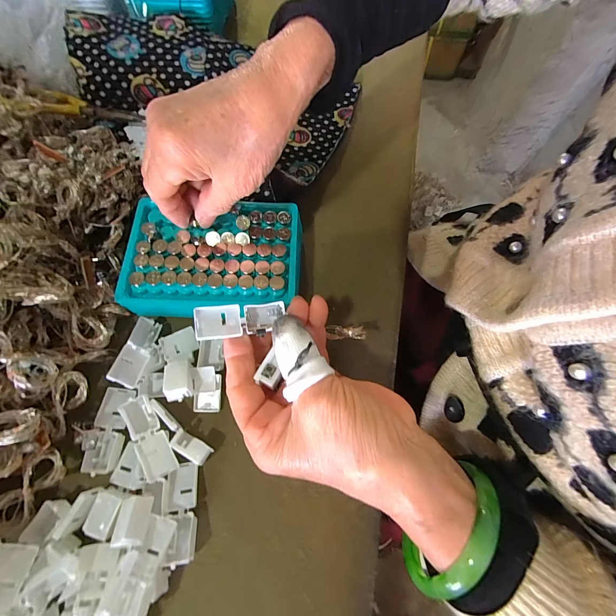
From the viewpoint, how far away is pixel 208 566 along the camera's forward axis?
198 mm

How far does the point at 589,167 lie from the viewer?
159 millimetres

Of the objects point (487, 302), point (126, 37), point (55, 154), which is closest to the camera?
point (487, 302)

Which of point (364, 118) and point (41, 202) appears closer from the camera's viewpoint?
point (41, 202)

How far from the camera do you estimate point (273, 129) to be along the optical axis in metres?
0.183

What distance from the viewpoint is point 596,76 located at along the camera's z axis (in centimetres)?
92.7

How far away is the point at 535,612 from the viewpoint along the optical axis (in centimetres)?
15.6

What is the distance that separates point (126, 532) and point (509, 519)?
0.214 m

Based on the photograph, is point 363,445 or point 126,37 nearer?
point 363,445

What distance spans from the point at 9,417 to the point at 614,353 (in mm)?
316

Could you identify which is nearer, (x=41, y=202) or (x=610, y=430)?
(x=610, y=430)

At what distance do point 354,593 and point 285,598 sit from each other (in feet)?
0.142

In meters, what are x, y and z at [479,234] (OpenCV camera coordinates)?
(0.134, -0.057, 0.242)

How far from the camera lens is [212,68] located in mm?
323

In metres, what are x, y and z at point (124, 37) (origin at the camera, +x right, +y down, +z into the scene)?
(-0.185, -0.272, 0.311)

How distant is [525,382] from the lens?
7.75 inches

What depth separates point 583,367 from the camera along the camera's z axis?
5.72 inches

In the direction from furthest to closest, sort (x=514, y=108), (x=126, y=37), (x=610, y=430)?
(x=514, y=108)
(x=126, y=37)
(x=610, y=430)

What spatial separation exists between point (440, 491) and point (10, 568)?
9.40 inches

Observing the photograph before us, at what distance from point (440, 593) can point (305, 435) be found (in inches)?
4.35

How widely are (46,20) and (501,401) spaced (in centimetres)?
55.6

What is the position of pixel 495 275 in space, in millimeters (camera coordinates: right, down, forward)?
(132, -23, 219)

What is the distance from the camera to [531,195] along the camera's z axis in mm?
248
